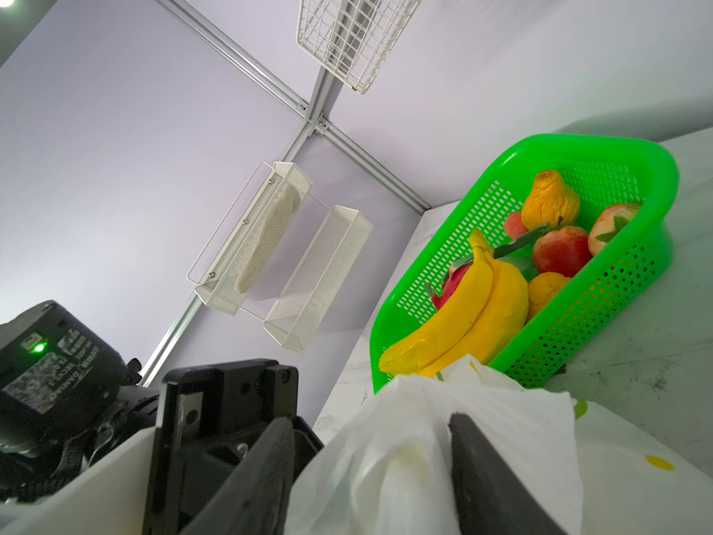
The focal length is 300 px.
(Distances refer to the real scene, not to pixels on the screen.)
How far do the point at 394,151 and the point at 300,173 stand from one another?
9.41 inches

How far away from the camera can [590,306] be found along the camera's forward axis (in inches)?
10.27

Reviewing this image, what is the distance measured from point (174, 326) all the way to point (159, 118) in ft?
1.452

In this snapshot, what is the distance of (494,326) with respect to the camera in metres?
0.279

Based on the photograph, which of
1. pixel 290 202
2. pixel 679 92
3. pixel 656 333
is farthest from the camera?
pixel 290 202

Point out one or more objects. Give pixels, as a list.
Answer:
- green mesh basket (593, 153)

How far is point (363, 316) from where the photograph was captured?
2.796 ft

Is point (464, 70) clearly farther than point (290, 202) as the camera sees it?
No

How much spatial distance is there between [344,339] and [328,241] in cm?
25.9

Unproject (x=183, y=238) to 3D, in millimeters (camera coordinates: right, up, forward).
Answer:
(-402, 65, 712)

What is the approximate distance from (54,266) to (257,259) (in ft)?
1.367

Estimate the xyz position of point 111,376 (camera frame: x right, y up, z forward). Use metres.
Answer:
(-0.143, -0.059, 0.182)

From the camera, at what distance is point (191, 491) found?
0.423 feet

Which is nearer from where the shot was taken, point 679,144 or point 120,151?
point 679,144

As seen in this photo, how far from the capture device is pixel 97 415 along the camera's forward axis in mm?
179

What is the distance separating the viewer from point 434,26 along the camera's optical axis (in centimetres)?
39.9

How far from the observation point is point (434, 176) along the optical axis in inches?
28.20

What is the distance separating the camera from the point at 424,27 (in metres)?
0.408
